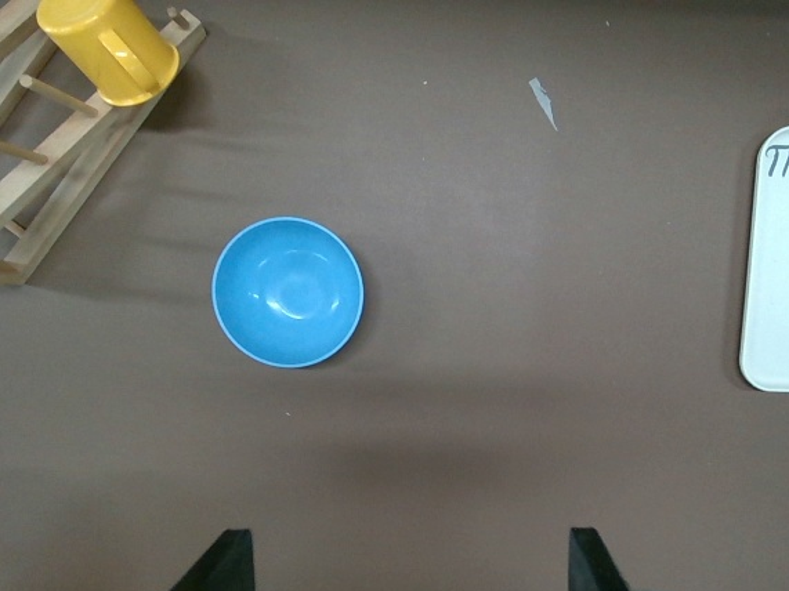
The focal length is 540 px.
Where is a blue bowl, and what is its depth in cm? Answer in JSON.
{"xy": [286, 282], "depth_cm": 51.7}
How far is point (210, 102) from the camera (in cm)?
51.2
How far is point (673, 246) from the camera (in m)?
0.539
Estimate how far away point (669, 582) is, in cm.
57.4
